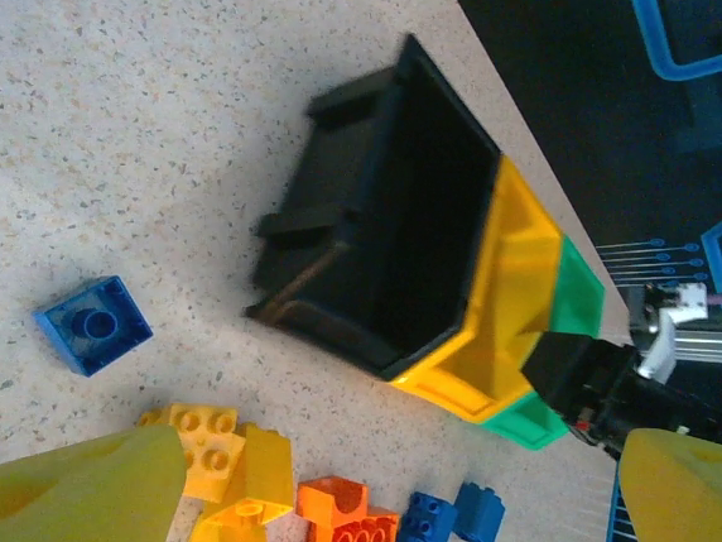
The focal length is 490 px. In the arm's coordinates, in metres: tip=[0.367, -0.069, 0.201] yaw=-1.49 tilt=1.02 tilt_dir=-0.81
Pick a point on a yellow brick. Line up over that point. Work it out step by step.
Yellow brick: at (260, 492)
Spot straight below the gripper: (77, 375)
Offset right in the image: about 0.073 m
Offset up in the image: about -0.060 m
Image right, in the arm's axes = (cos(yaw), sin(yaw)) = (cos(-1.49), sin(-1.49)) = (0.081, -0.997)
Image up, in the arm's axes = (-sin(yaw), cos(yaw)) = (0.997, 0.081)
Move = offset right * image right + offset up * image up = 0.073 * (0.081, -0.997) + (-0.060) * (0.997, 0.081) = (-0.054, -0.078) m
New position = tip + move = (0.367, -0.069) + (-0.054, -0.078) = (0.313, -0.147) m
Distance to move = sqrt((-0.054)^2 + (-0.078)^2) = 0.095 m
Lined up to begin with (within 0.02 m)? 0.095 >= 0.02, so no
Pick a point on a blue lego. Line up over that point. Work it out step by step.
Blue lego: at (97, 325)
Spot straight below the gripper: (77, 375)
Offset right in the image: about 0.007 m
Offset up in the image: about 0.021 m
Image right, in the arm's axes = (cos(yaw), sin(yaw)) = (cos(-1.49), sin(-1.49)) = (0.081, -0.997)
Image up, in the arm's axes = (-sin(yaw), cos(yaw)) = (0.997, 0.081)
Move = offset right * image right + offset up * image up = 0.007 * (0.081, -0.997) + 0.021 * (0.997, 0.081) = (0.022, -0.005) m
New position = tip + move = (0.367, -0.069) + (0.022, -0.005) = (0.389, -0.074) m
Distance to move = sqrt(0.022^2 + (-0.005)^2) = 0.023 m
Lined up to begin with (within 0.02 m)? 0.023 >= 0.02, so no
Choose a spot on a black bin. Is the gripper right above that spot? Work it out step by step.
Black bin: at (366, 265)
Spot straight below the gripper: (77, 375)
Offset right in the image: about 0.183 m
Offset up in the image: about 0.060 m
Image right, in the arm's axes = (cos(yaw), sin(yaw)) = (cos(-1.49), sin(-1.49)) = (0.081, -0.997)
Image up, in the arm's axes = (-sin(yaw), cos(yaw)) = (0.997, 0.081)
Move = offset right * image right + offset up * image up = 0.183 * (0.081, -0.997) + 0.060 * (0.997, 0.081) = (0.075, -0.178) m
New position = tip + move = (0.367, -0.069) + (0.075, -0.178) = (0.442, -0.247) m
Distance to move = sqrt(0.075^2 + (-0.178)^2) = 0.193 m
Lined up (within 0.02 m)? 0.193 >= 0.02, so no
